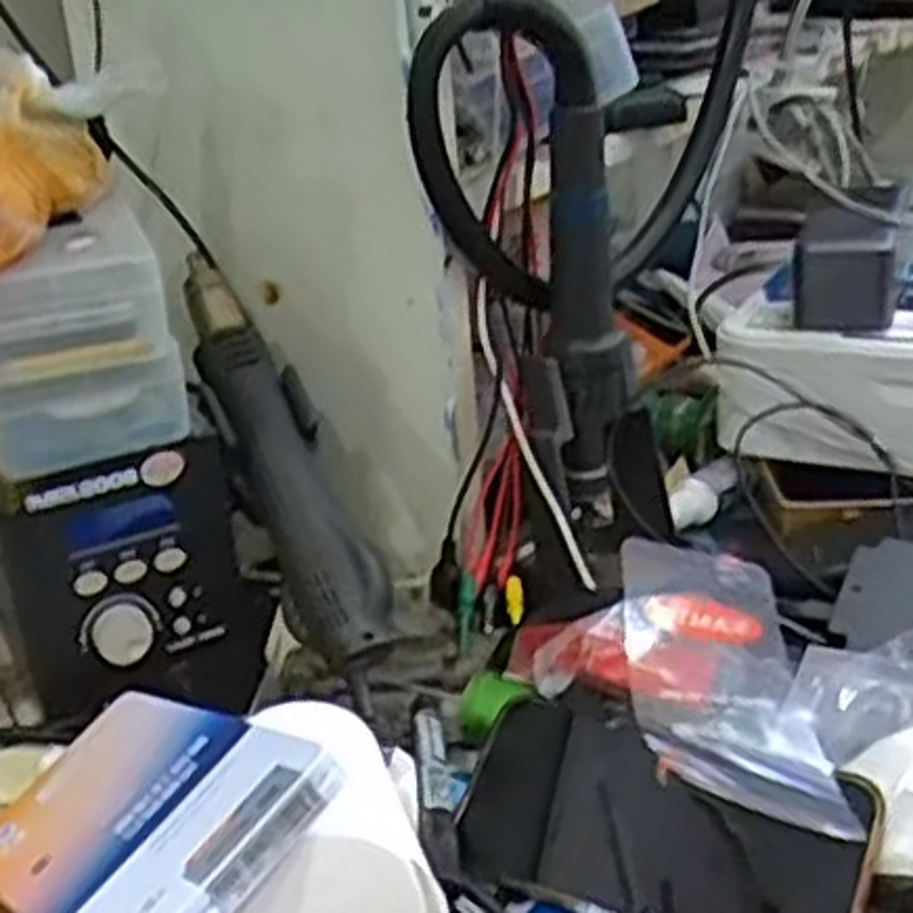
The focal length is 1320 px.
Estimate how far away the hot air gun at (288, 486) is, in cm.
65.7
